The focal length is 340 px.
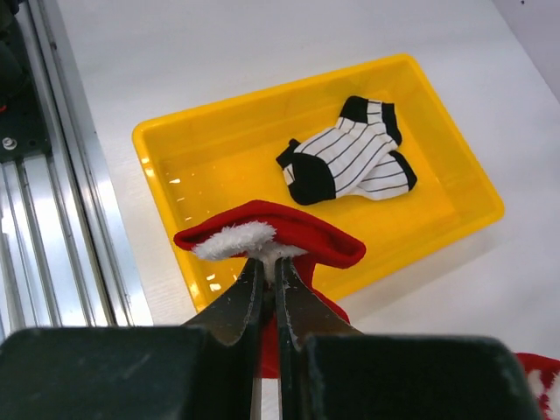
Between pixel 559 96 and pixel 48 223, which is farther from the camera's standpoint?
pixel 559 96

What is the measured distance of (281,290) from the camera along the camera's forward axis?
100mm

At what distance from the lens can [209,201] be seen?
40.4cm

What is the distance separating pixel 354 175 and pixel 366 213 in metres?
0.054

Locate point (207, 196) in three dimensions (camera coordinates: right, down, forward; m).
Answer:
(-0.085, -0.019, 0.405)

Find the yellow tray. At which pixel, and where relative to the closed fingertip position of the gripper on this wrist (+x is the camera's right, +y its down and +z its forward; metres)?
(219, 157), offset (-0.071, -0.089, 0.273)

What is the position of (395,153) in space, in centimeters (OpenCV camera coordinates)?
(15.4, -7.9, 45.5)

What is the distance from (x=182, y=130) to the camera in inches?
14.80

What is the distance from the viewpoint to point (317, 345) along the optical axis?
0.034 m

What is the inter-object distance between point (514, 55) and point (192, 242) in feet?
2.286

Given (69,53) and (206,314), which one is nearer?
(206,314)

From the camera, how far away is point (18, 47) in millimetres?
406

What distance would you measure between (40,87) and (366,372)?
0.503 metres

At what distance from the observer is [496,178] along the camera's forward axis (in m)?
0.498

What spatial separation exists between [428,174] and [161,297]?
378 mm

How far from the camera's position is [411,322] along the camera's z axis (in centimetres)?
40.9

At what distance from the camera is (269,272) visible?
121 millimetres
